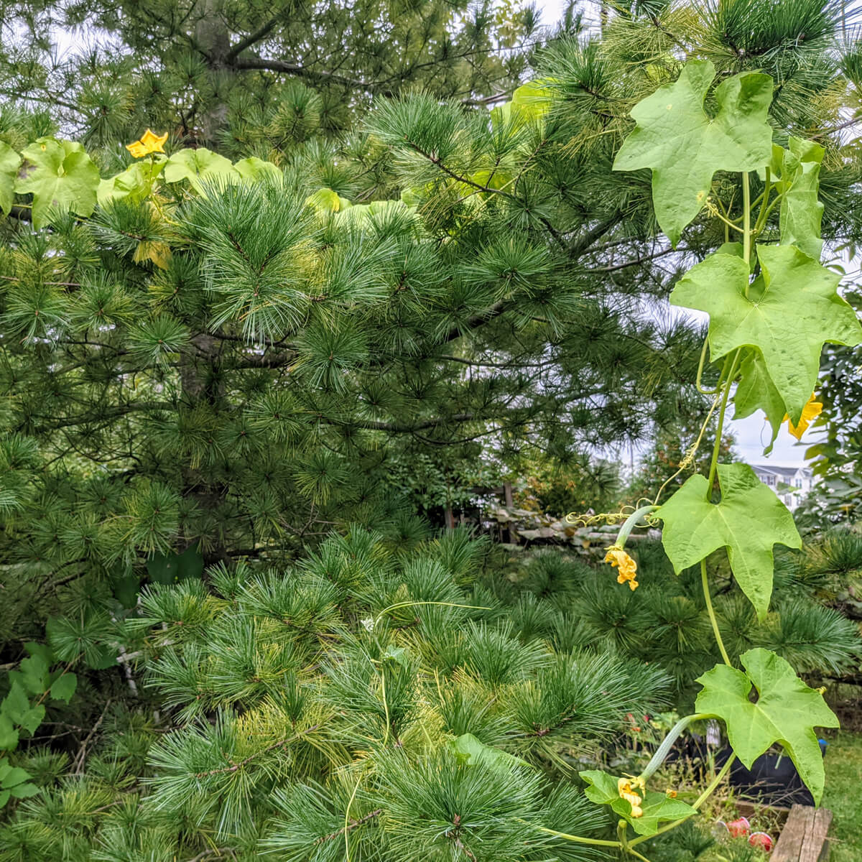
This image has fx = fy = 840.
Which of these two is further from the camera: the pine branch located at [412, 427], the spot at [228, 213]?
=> the pine branch located at [412, 427]
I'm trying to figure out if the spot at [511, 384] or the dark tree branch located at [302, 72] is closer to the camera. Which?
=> the spot at [511, 384]
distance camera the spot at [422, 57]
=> 3.67 meters
